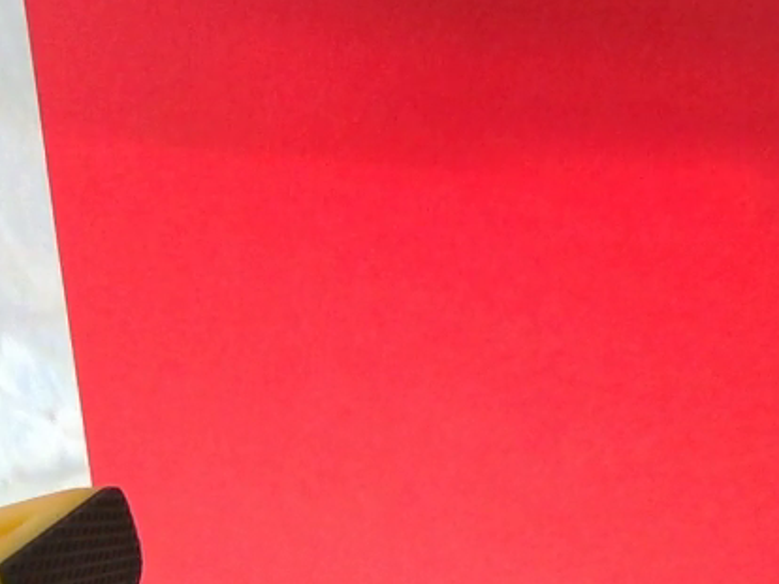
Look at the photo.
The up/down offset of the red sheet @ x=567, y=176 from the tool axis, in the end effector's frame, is 2.5 centimetres up.
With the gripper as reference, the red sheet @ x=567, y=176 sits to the right.
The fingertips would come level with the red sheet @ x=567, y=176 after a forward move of 5.7 centimetres.
